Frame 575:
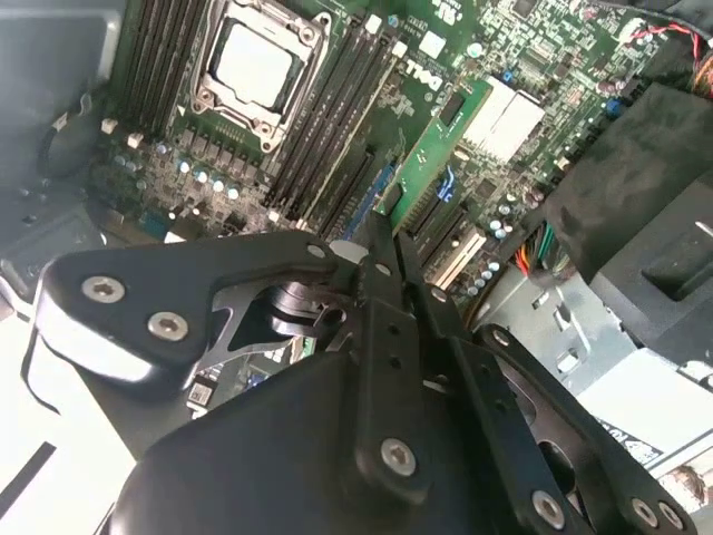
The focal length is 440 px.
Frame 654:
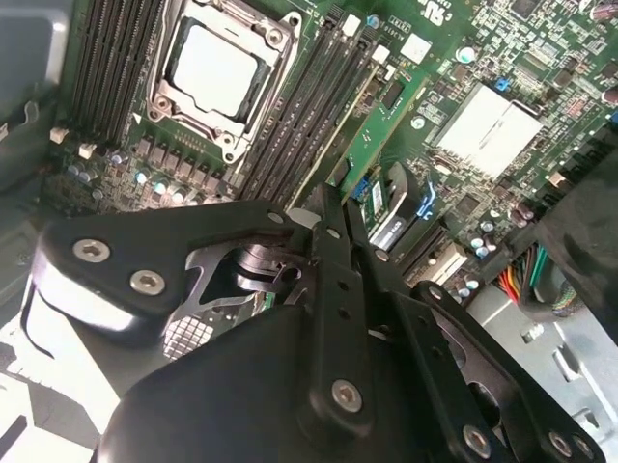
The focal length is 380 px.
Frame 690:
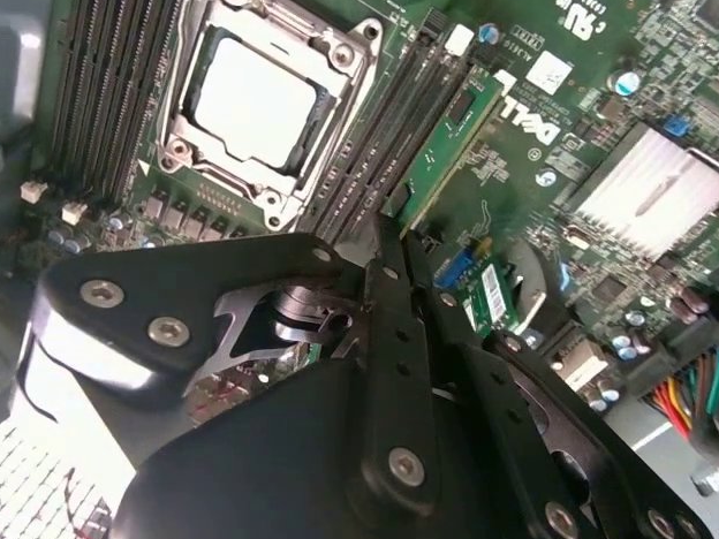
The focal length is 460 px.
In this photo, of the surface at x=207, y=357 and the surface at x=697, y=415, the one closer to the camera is the surface at x=207, y=357.
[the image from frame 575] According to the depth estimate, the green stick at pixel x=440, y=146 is 16.0 centimetres from the camera.
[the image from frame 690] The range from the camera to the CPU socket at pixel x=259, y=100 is 18.6 centimetres.
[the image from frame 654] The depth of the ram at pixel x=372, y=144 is 16.6 centimetres.
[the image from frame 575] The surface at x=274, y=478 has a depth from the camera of 6.2 centimetres.
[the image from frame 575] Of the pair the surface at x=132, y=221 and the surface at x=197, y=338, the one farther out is the surface at x=132, y=221.
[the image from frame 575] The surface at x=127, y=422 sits 6.8 centimetres from the camera.
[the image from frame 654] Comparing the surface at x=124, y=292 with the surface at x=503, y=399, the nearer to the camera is the surface at x=124, y=292.
